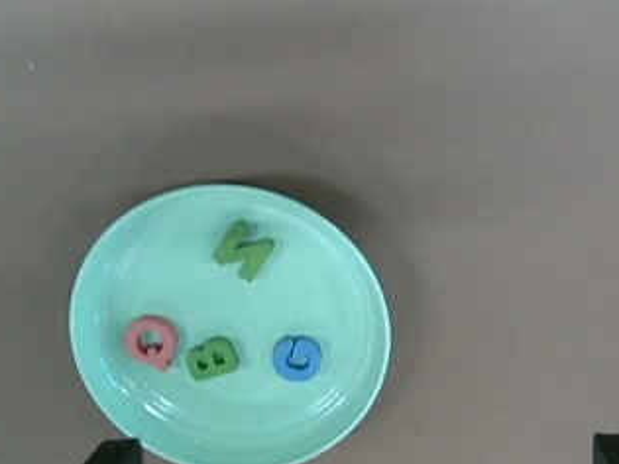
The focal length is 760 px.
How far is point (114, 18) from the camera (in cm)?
44.3
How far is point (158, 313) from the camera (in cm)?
48.9
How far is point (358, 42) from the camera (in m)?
0.447
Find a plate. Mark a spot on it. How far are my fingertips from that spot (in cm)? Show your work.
Where the fingertips would meet: at (368, 449), depth ≈ 16.4 cm
Plate: at (246, 419), depth ≈ 50.7 cm
Ahead = object depth - fingertip depth = 50.7 - 16.4 = 34.3 cm
Right of the fingertips ≈ -10.4 cm
Down from the fingertips ≈ 10.6 cm
Straight-line distance = sqrt(ahead^2 + right^2 + down^2) = sqrt(34.3^2 + (-10.4)^2 + 10.6^2) = 37.4 cm
